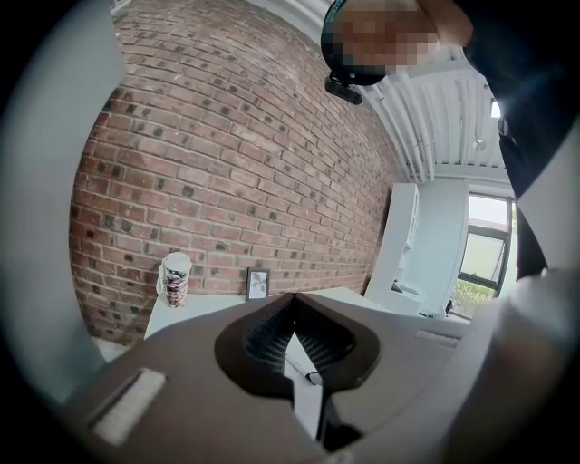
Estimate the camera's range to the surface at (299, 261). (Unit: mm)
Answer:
Maybe 748mm.
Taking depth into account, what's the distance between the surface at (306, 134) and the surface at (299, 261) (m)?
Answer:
Roughly 0.68m in a straight line.
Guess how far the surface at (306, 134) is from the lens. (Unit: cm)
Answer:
Close to 62cm.
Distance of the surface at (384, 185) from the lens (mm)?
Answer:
Maybe 1256mm.
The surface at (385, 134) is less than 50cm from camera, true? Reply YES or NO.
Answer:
NO
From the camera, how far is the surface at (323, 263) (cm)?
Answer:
About 87cm from the camera.
